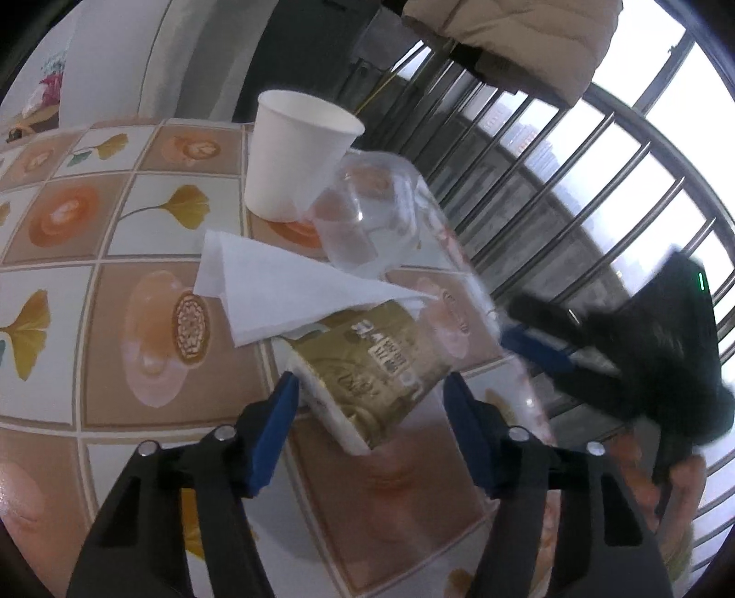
### the camera and pixel (279, 418) less than 20 cm apart? (yes/no)
yes

### Along the viewing direction, how far away is pixel (398, 147)? Measure in cm. A rough figure will do. Tell me briefly.
Approximately 137 cm.

### Pixel (565, 259) is it farther from camera than pixel (237, 286)? (yes/no)
yes

